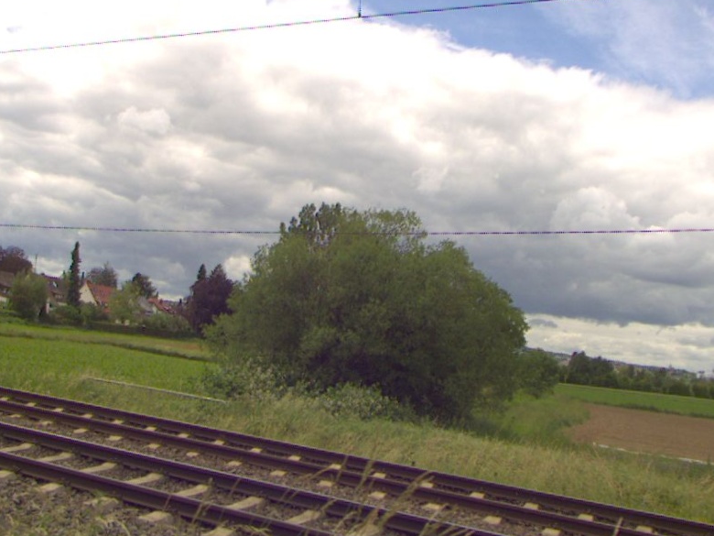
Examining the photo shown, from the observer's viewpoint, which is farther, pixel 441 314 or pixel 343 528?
pixel 441 314

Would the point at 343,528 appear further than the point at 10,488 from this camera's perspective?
Yes

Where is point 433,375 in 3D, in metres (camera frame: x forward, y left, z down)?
(38.26, -3.19, 4.38)

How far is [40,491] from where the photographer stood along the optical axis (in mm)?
7869

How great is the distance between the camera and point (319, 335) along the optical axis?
33891mm

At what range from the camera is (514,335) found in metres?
37.1

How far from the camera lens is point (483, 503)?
9.78 m

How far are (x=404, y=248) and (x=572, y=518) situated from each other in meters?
28.9

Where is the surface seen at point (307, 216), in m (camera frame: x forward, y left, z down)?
(45.42, 2.54, -2.41)

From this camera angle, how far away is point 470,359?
36348mm

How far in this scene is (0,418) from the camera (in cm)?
1214

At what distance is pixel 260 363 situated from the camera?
34.9 m

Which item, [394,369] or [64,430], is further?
[394,369]

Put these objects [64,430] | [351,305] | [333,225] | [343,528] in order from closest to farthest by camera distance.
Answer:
[343,528]
[64,430]
[351,305]
[333,225]

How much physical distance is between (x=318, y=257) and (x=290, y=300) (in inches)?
106

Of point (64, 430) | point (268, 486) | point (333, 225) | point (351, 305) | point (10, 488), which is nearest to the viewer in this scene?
point (10, 488)

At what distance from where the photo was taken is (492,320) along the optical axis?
117 feet

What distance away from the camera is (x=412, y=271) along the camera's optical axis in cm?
3399

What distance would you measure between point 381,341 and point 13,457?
84.7 feet

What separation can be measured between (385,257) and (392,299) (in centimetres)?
176

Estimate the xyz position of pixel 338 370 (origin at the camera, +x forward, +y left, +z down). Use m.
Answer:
(36.37, 0.79, 4.02)

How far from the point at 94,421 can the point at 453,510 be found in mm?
6689

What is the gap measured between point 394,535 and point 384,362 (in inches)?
1089
